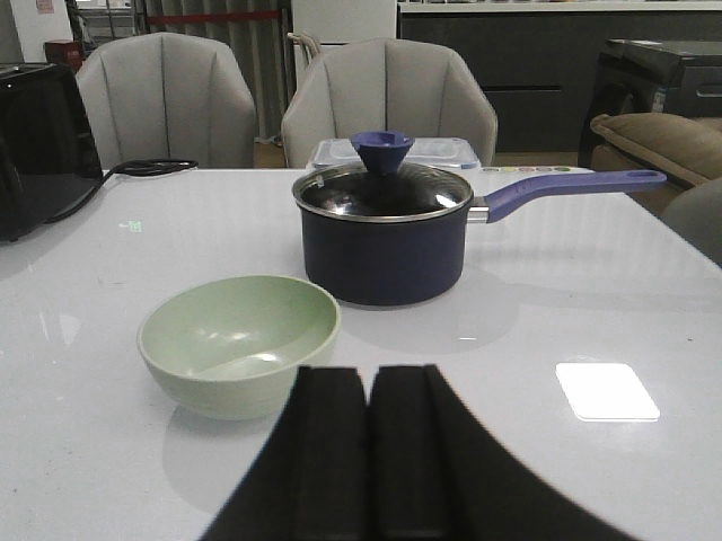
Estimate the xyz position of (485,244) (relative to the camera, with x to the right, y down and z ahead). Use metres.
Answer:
(0.147, -0.015, 0.635)

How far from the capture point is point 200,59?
4.807ft

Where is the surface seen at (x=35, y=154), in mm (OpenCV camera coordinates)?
(-376, -120, 654)

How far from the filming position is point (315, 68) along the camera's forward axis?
1278 mm

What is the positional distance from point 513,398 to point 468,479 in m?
0.338

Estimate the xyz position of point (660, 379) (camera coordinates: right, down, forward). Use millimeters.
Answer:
(224, 90, 414)

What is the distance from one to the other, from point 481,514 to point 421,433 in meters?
0.022

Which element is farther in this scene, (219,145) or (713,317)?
(219,145)

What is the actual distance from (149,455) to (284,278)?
15.9cm

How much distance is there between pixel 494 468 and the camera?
0.269 ft

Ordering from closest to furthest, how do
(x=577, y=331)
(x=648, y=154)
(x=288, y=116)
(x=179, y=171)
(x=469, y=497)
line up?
(x=469, y=497)
(x=577, y=331)
(x=179, y=171)
(x=288, y=116)
(x=648, y=154)

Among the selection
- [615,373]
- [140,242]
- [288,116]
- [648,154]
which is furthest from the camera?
[648,154]

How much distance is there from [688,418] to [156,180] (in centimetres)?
75.1

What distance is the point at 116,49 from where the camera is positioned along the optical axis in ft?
4.797

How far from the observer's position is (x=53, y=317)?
0.503 m

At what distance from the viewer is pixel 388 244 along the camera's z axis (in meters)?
0.474

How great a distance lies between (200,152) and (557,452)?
1344mm

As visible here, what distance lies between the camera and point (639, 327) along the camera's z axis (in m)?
0.478

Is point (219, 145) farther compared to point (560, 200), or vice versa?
point (219, 145)

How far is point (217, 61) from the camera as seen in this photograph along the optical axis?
1.448m

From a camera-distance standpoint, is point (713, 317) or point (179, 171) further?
point (179, 171)

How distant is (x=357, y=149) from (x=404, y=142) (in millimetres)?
46

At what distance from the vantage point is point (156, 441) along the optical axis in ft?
1.188
